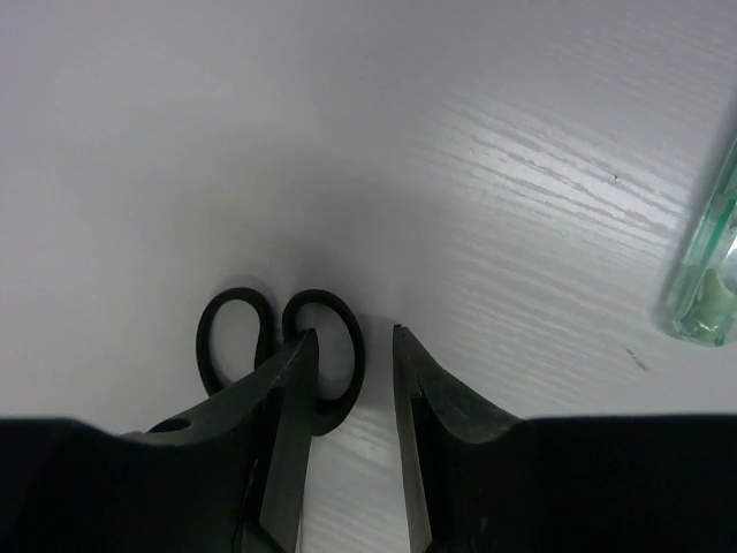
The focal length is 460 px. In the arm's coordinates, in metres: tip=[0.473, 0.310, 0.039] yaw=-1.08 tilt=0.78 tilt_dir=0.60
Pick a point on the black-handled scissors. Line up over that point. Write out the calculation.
Black-handled scissors: at (331, 411)
Where the gripper would land: (355, 338)
Error right in the image ≈ -0.009 m
Error up in the image ≈ -0.026 m
Image right, in the arm's axes = (cos(yaw), sin(yaw)) = (cos(-1.08), sin(-1.08)) = (0.471, -0.882)
Image up, in the arm's axes = (-sin(yaw), cos(yaw)) = (0.882, 0.471)
Move = error right × image right + error up × image up = -0.009 × (0.471, -0.882) + (-0.026) × (0.882, 0.471) = (-0.027, -0.004) m
New position = tip + move = (0.473, 0.310) + (-0.027, -0.004) = (0.446, 0.306) m
Length of the move = √((-0.027)² + (-0.004)²) = 0.027 m
Already lined up (within 0.02 m)? 0.027 ≥ 0.02, so no
